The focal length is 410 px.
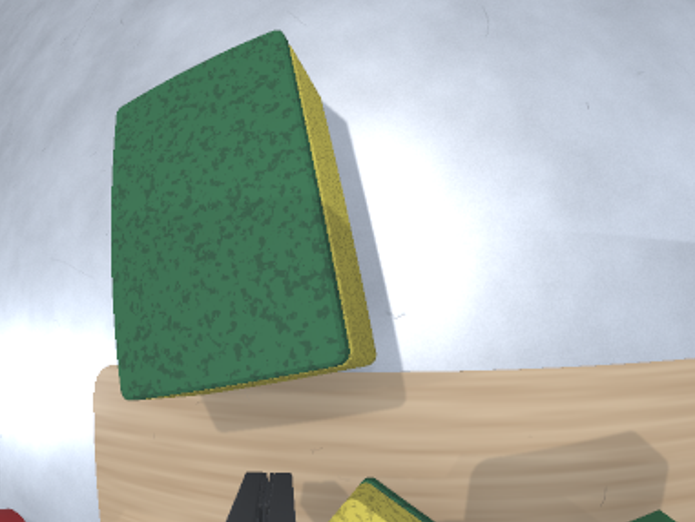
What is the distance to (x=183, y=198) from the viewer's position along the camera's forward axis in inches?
4.25

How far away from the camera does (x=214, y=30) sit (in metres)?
0.186

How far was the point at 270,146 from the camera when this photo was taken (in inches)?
4.10

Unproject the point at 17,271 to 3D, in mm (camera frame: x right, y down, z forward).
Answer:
(-194, 0, 188)

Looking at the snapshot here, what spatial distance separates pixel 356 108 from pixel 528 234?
77 mm

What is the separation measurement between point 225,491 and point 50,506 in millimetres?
121

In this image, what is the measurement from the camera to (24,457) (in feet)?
0.515

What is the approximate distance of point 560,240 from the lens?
12.1 centimetres

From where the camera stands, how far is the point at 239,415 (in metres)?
0.131

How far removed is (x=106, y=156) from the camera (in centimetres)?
18.4

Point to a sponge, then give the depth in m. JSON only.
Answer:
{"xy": [232, 232], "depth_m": 0.101}

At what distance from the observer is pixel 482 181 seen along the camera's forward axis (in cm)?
13.2

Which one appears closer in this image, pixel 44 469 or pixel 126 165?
pixel 126 165

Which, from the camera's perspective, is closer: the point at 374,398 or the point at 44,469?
the point at 374,398

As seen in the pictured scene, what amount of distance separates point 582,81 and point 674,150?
43mm

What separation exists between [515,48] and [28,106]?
12.55 inches

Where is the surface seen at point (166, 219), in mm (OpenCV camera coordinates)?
(-50, -12, 108)
